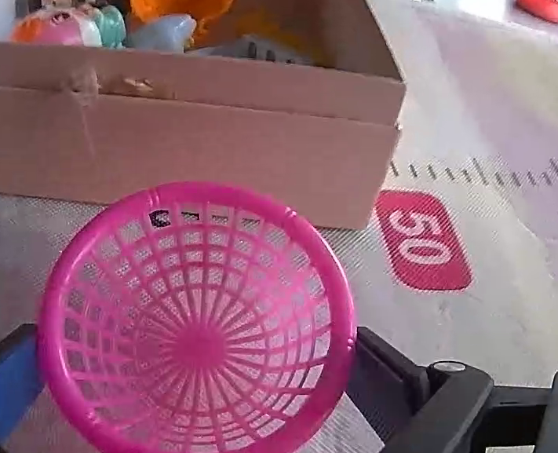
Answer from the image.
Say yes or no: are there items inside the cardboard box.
Yes, there are several colourful items inside the box.
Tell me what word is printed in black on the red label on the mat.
The red label doesn't have a black word on it; it shows the number 50 in white.
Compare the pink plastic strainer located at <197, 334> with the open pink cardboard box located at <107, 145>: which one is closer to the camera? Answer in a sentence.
Measured from the camera, the closer of the pink plastic strainer located at <197, 334> and the open pink cardboard box located at <107, 145> is the pink plastic strainer.
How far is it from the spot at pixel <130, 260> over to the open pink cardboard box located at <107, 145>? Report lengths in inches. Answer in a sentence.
The Euclidean distance from the spot at pixel <130, 260> to the open pink cardboard box located at <107, 145> measures 3.3 inches.
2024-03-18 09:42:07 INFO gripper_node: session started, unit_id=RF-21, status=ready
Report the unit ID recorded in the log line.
The unit ID in the log line is RF-21.
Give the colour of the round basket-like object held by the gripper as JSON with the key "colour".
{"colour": "pink"}
